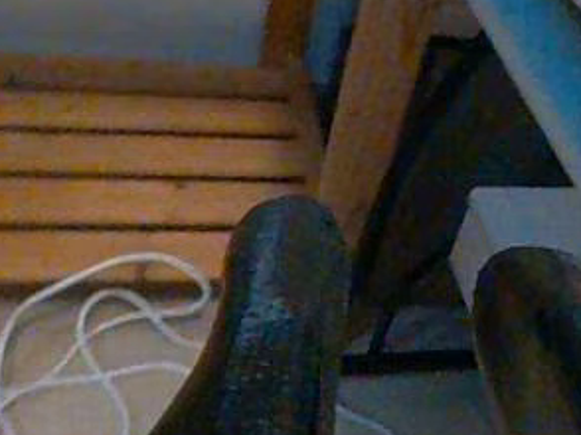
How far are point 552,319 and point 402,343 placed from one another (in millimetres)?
848

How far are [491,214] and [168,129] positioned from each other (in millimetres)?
494

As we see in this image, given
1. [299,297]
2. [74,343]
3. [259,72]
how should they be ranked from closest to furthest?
[299,297] < [74,343] < [259,72]

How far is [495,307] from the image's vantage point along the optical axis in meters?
0.09

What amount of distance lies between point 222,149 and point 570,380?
96.9 centimetres

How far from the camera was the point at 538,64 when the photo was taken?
35.8 centimetres

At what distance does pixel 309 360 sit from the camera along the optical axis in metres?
0.07

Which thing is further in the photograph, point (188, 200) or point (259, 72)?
point (259, 72)

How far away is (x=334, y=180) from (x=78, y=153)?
1.220 feet

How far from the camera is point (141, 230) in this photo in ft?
3.06

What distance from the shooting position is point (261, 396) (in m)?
0.06

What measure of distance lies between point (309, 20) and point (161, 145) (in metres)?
0.30

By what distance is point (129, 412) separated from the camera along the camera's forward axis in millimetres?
899

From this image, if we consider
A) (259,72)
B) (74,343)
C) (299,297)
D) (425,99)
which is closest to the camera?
(299,297)

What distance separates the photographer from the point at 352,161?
29.67 inches

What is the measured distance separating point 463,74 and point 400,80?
2.86 inches

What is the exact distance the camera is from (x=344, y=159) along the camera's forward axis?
753 millimetres

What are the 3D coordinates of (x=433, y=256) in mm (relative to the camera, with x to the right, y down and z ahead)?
(144, 38, 798)

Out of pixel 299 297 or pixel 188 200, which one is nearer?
pixel 299 297

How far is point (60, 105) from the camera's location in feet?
3.44

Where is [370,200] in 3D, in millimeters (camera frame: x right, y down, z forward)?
(79, -17, 783)

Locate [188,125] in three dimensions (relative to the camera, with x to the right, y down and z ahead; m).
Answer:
(-0.131, -0.120, 1.049)
